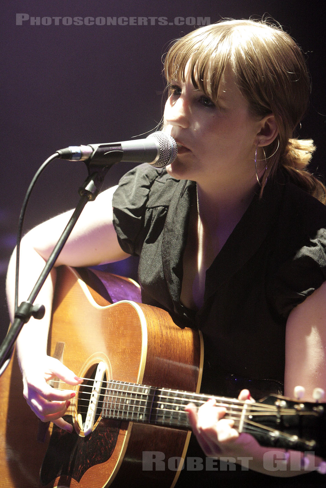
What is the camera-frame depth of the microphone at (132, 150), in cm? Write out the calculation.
Edge pixels: (56, 151), (177, 150)
True size across the view ≈ 16.6 cm
Size in pixels = √((177 - 56)² + (151 - 150)²) = 121 px
Focal length ≈ 1780 px
Depth = focal length · true size / size in pixels = 1780 · 16.6 / 121 = 244.2 cm
